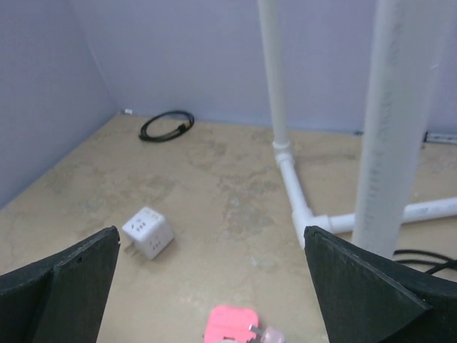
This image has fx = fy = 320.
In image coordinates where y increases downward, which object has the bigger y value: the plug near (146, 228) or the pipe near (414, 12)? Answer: The plug
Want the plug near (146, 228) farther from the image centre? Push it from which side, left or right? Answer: Right
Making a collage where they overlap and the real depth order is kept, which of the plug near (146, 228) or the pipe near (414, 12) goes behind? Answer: The plug
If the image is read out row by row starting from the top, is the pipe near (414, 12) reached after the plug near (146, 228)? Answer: No
